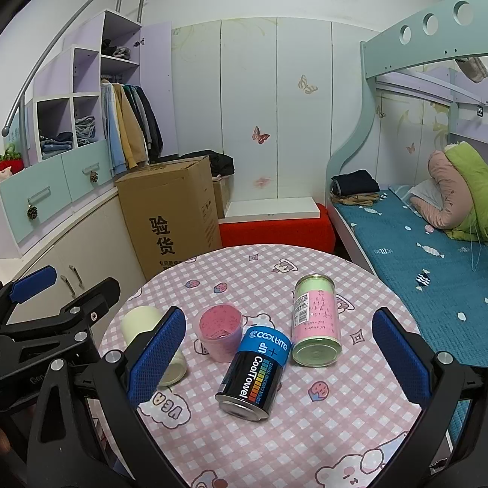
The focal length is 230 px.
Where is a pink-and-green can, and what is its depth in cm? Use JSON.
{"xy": [315, 323], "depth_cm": 28.3}
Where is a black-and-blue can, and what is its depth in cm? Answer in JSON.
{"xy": [254, 372], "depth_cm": 22.9}
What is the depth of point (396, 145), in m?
1.55
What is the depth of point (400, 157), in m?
1.60
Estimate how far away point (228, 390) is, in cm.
20.8
